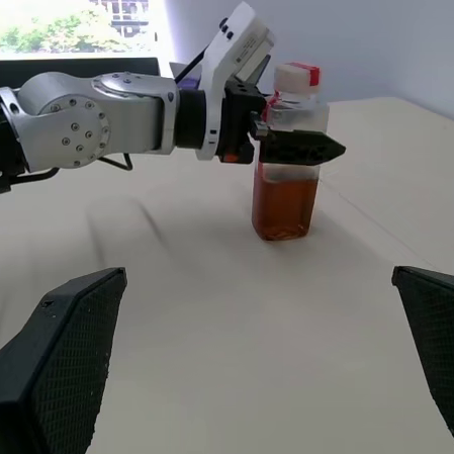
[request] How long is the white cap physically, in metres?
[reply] Approx. 0.036 metres
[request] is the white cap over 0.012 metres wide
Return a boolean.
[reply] True
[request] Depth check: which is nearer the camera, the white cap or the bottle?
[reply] The white cap
